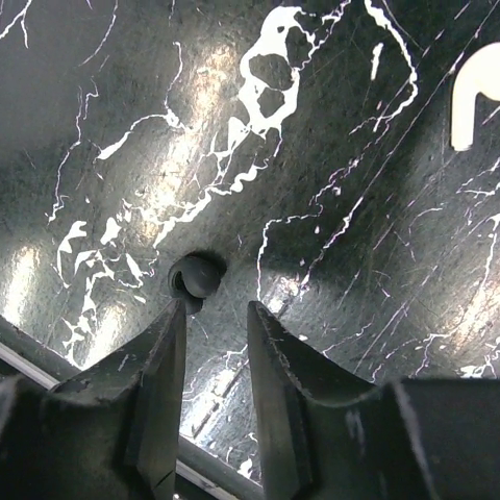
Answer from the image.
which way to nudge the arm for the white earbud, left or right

Right.

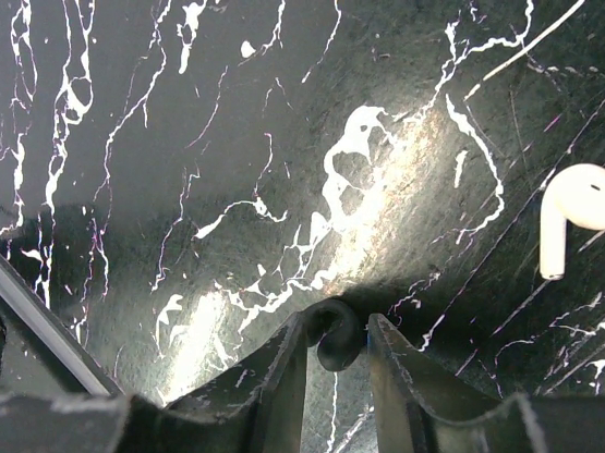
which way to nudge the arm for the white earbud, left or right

Right.

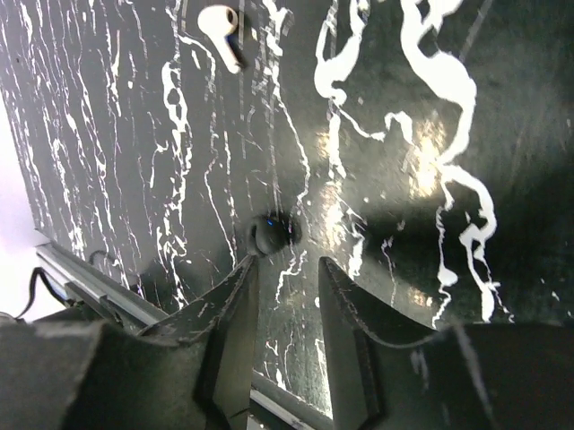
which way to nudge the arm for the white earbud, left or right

Left.

